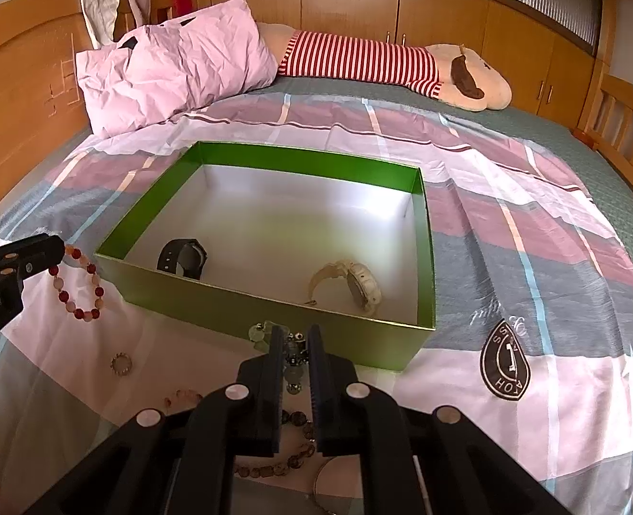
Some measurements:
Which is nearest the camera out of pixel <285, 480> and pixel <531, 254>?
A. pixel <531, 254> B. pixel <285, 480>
B. pixel <285, 480>
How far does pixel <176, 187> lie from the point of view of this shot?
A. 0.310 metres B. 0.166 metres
A. 0.310 metres
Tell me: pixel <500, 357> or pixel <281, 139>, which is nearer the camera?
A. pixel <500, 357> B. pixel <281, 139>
A. pixel <500, 357>
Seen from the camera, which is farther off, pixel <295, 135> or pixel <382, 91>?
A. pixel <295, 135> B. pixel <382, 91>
B. pixel <382, 91>
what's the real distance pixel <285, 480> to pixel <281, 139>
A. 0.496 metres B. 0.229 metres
A. 0.496 metres
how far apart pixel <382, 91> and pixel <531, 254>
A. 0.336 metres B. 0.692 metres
B. 0.692 metres
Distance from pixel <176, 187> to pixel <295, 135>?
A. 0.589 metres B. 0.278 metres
B. 0.278 metres
